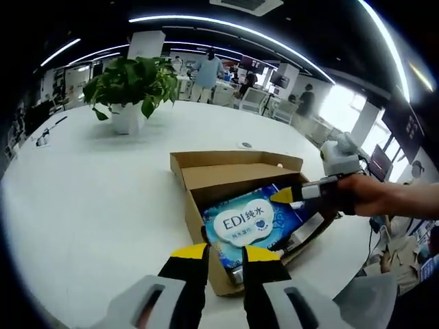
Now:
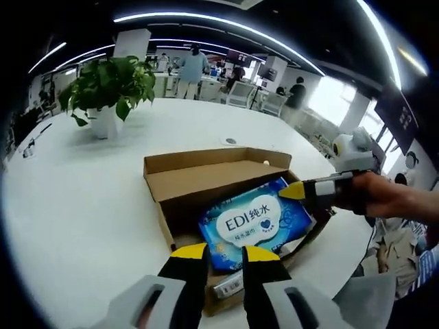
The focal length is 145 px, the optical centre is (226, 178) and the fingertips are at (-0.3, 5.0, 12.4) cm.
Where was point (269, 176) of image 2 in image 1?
[283, 176]
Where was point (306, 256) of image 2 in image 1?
[309, 255]
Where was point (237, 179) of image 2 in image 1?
[255, 177]
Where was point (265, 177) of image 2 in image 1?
[279, 177]
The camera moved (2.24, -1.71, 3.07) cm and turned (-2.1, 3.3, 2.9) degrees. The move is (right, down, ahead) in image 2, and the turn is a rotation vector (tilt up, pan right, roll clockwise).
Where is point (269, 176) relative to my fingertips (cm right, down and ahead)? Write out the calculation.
Match in image 1: (283, 176)
Lens distortion: small
Without the rotation = (283, 176) rotated by (2.1, -3.3, -2.9) degrees = (273, 168)
Parallax in y = 168 - 176 = -8 px, too small to triangulate
Depth: about 28.7 cm
Right of the camera: about 8.8 cm
Down from the camera: about -0.5 cm
From the fingertips = (right, down, depth) - fingertips = (8.8, -0.5, 28.7) - (-0.3, 5.0, 12.4) = (9.1, -5.5, 16.3) cm
Would the fingertips close on that exact spot? no
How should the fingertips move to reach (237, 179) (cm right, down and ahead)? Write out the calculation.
Match in image 1: (255, 177)
Lens distortion: small
Without the rotation = (255, 177) rotated by (2.1, -3.3, -2.9) degrees = (246, 170)
Parallax in x = 246 - 237 = 9 px, too small to triangulate
Depth: about 25.3 cm
Right of the camera = (x - centre x) * depth / focal length = (237 - 226) * 25.3 / 145 = 1.9 cm
Down from the camera = (y - centre y) * depth / focal length = (179 - 178) * 25.3 / 145 = 0.2 cm
From the fingertips = (right, down, depth) - fingertips = (1.9, 0.2, 25.3) - (-0.3, 5.0, 12.4) = (2.2, -4.8, 12.9) cm
Would the fingertips close on that exact spot? no
